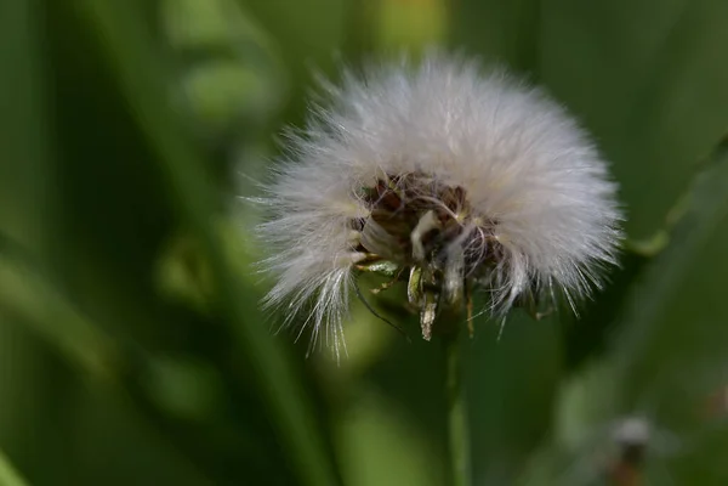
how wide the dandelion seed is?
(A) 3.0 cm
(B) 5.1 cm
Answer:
(A)
